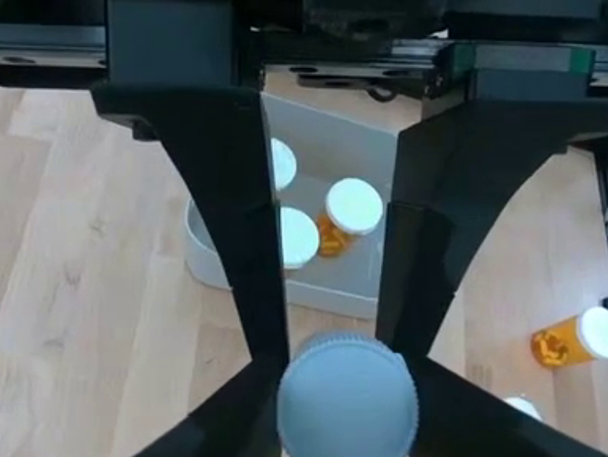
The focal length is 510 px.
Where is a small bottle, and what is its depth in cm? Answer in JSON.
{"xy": [301, 241], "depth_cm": 36.7}
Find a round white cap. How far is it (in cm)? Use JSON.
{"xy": [353, 204], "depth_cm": 38.9}
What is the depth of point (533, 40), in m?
0.10
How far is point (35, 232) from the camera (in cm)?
38.3
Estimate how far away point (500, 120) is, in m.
0.09
